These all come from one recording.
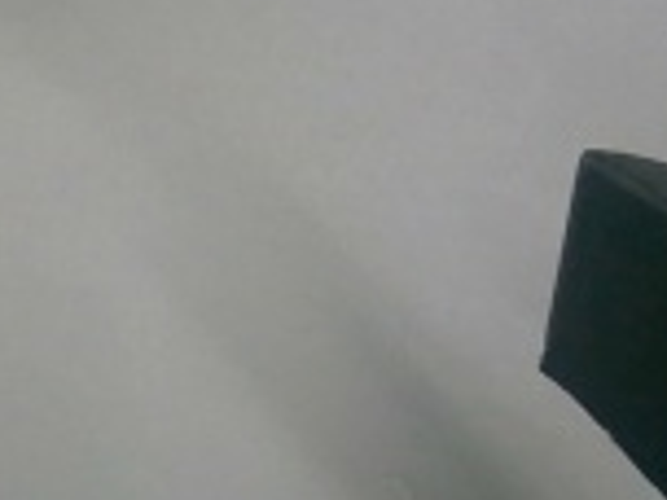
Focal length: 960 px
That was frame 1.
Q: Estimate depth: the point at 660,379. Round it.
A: About 10 cm.
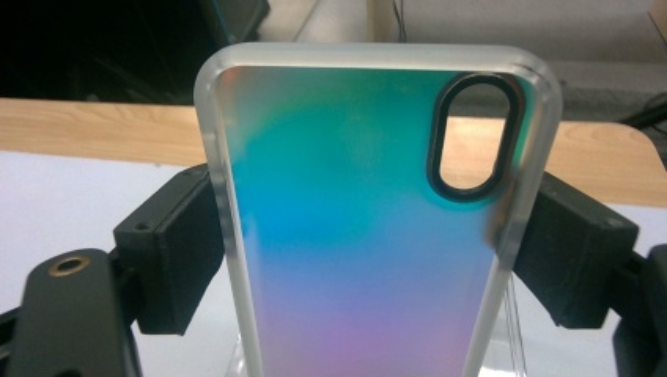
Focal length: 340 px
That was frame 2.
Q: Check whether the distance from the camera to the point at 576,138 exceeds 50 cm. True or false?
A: False.
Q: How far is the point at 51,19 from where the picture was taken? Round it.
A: About 112 cm.
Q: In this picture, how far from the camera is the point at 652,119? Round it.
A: About 109 cm.
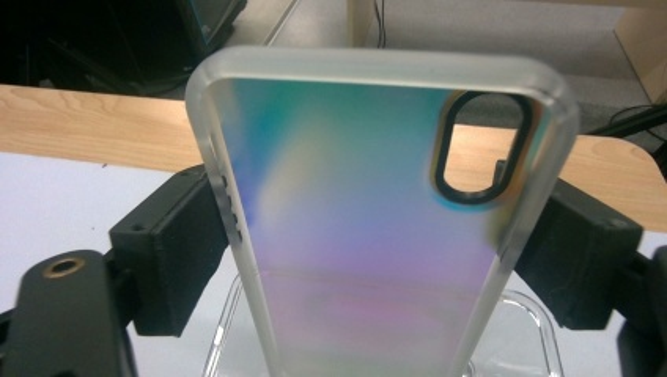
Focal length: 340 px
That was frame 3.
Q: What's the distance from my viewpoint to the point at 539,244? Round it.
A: About 8 cm.
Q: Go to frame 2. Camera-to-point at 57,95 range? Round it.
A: About 129 cm.
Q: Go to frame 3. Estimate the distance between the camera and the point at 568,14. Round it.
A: About 165 cm.
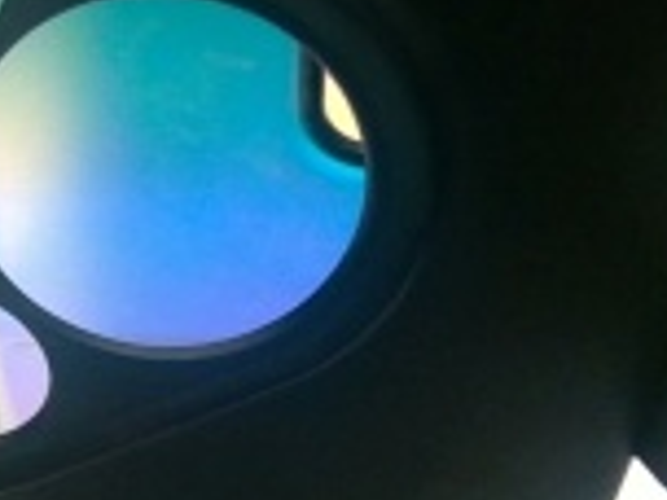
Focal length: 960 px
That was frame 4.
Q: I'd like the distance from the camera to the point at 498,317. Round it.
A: About 8 cm.
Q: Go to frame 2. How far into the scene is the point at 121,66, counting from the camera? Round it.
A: About 126 cm.
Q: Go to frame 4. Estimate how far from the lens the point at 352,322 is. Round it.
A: About 8 cm.
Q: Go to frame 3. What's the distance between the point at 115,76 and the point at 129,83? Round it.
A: About 5 cm.
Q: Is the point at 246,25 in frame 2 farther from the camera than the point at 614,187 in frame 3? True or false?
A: True.
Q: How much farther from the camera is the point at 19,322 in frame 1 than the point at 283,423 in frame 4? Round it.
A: 8 cm.
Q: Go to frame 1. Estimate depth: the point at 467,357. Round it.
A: About 15 cm.
